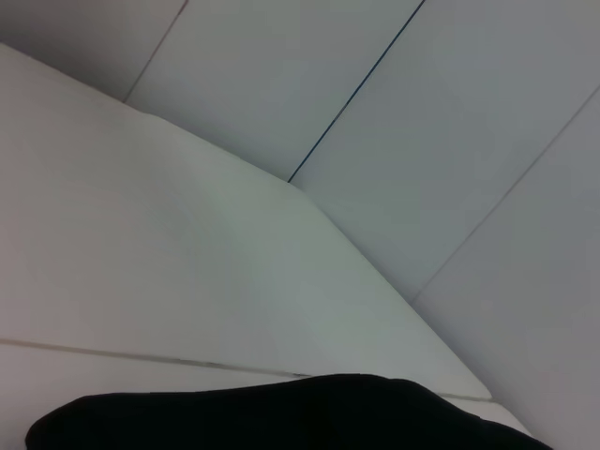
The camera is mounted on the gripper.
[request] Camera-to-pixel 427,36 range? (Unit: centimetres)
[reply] ~109.0 centimetres
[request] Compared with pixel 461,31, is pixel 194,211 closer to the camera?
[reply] yes
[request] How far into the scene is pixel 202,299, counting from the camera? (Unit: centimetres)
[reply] ~50.2 centimetres
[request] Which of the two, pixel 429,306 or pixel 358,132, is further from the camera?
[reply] pixel 358,132
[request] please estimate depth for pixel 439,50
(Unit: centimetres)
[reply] ~107.0 centimetres
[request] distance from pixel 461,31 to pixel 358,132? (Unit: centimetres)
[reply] ~26.0 centimetres
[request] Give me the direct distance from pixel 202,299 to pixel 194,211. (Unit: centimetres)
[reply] ~19.6 centimetres
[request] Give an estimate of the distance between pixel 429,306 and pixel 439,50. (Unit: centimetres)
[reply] ~47.5 centimetres
